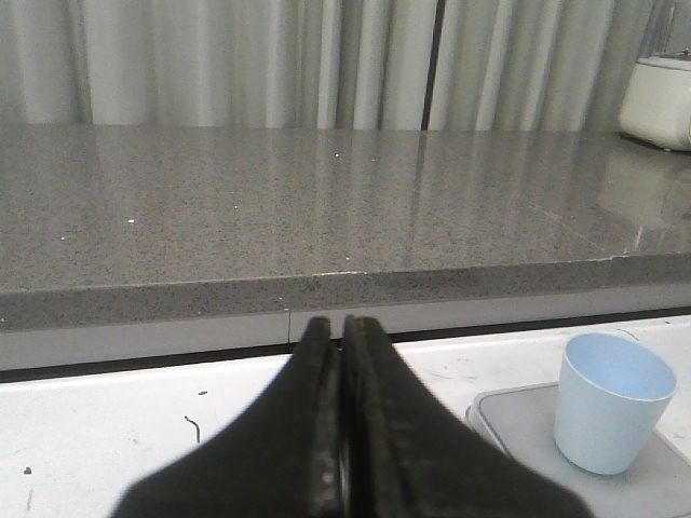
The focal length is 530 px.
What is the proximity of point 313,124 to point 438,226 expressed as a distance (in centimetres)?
57.6

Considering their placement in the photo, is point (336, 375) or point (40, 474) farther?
point (40, 474)

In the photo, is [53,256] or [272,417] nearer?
[272,417]

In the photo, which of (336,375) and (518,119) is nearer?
(336,375)

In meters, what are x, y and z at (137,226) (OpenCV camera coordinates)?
(-0.242, -0.010, 0.617)

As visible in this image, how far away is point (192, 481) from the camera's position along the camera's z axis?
0.197 ft

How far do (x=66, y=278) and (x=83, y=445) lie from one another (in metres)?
0.15

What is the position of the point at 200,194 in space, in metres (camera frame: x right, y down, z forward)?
(-0.200, -0.055, 0.726)

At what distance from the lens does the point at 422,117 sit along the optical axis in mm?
1226

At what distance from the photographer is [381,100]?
3.938 ft

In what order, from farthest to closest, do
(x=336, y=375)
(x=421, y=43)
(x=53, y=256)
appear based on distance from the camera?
(x=421, y=43) → (x=53, y=256) → (x=336, y=375)

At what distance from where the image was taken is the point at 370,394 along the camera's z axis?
88 millimetres

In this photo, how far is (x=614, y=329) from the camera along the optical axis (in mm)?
656

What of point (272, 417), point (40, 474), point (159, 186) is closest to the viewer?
point (272, 417)

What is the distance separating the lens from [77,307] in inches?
19.24

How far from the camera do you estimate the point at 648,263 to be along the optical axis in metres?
0.64

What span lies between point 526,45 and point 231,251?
949 millimetres

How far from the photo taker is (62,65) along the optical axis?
1.01m

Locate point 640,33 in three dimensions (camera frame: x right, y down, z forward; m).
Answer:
(0.697, -0.477, 1.265)

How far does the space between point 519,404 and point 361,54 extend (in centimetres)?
85.9

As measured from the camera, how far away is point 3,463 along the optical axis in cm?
41.7

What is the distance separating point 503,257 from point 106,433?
0.43 metres

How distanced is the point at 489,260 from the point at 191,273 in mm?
321
